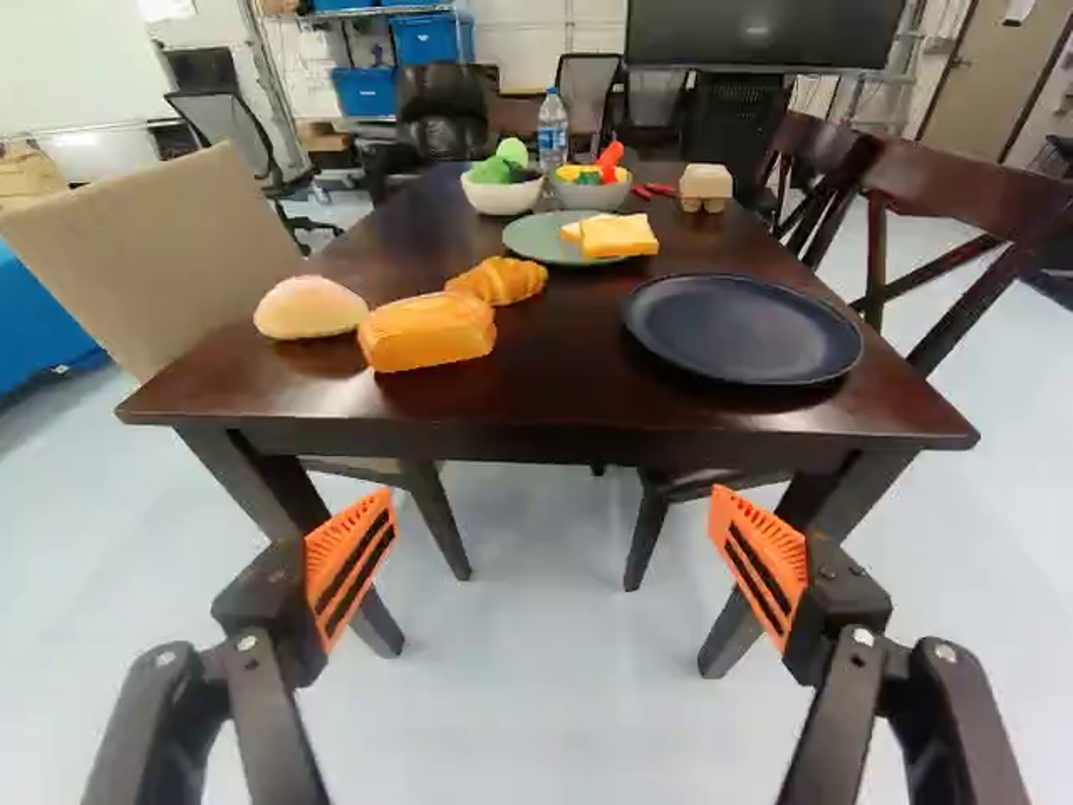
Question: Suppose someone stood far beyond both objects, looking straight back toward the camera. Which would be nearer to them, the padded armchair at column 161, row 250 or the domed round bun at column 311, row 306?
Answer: the padded armchair

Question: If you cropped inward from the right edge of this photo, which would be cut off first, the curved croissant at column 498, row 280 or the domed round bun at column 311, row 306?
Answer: the curved croissant

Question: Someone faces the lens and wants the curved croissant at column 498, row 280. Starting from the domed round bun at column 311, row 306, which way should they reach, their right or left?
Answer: left

